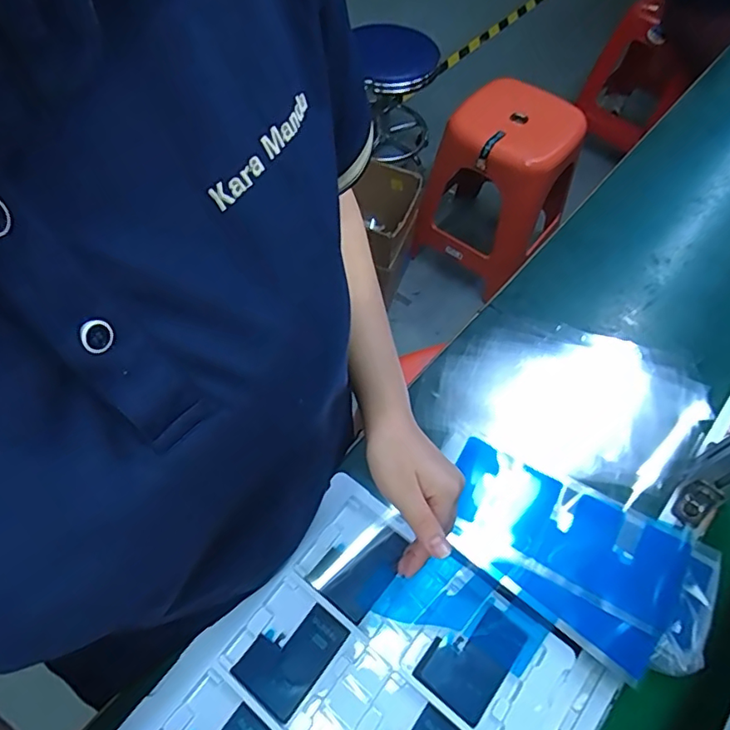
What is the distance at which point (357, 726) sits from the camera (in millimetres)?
455

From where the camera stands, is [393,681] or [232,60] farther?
[393,681]

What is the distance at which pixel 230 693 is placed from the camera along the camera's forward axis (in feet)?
1.536

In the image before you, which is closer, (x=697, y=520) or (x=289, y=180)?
(x=289, y=180)

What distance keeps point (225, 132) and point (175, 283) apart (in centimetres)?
6.1

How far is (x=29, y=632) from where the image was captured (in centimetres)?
21.5

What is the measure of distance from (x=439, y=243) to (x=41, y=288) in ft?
4.527

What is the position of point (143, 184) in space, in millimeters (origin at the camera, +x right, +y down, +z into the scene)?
(-78, -63, 186)

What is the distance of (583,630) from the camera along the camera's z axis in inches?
18.53

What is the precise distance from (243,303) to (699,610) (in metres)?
0.495

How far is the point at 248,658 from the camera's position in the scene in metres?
0.482

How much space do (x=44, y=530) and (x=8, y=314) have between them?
0.084 meters

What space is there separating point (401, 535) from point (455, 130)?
3.626ft

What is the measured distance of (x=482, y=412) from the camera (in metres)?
0.613

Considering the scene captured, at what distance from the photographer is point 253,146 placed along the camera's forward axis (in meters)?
0.211

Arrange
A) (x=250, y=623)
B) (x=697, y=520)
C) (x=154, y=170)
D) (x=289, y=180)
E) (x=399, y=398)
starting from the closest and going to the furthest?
(x=154, y=170) < (x=289, y=180) < (x=399, y=398) < (x=250, y=623) < (x=697, y=520)

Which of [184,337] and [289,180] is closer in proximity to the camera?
[184,337]

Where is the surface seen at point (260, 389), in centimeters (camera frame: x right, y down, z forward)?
(-4.7, 1.1, 23.9)

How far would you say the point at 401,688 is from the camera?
0.469 meters

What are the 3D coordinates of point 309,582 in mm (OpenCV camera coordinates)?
(-54, 211, 514)

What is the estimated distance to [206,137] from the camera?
19.7 cm

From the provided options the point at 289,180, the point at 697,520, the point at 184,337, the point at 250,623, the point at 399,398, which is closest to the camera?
the point at 184,337
